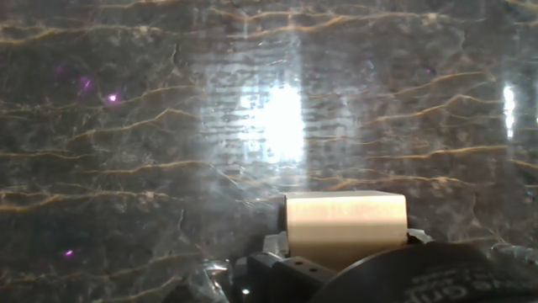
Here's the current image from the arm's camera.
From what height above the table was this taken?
It's 0.338 m up.
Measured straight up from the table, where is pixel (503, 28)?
It's 0.000 m up.
